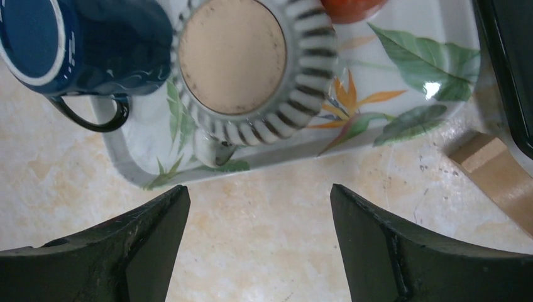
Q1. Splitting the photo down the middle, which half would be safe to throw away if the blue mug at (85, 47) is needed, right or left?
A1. right

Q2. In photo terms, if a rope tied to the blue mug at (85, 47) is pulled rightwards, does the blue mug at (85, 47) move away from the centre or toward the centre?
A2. toward the centre

